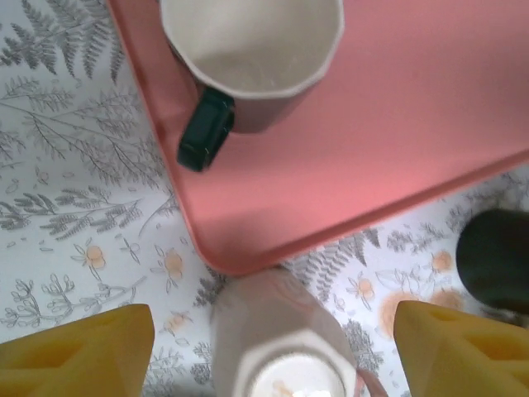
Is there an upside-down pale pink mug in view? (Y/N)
Y
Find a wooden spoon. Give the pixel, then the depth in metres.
wooden spoon not visible
